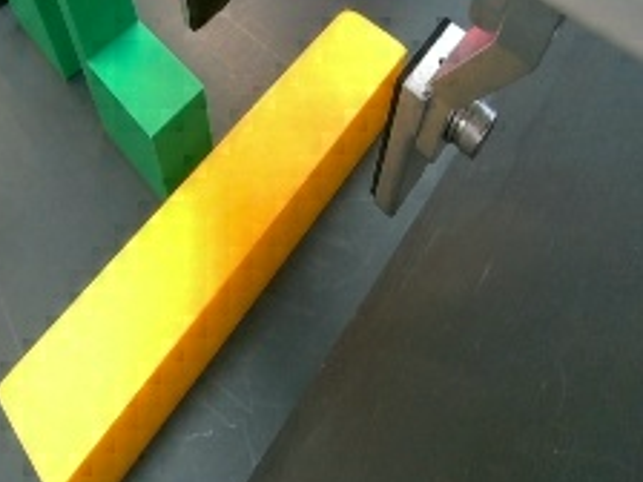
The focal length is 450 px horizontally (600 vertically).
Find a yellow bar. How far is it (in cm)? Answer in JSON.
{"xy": [101, 383], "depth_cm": 15.1}
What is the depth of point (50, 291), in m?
0.206
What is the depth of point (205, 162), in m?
0.190
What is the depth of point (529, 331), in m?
0.128
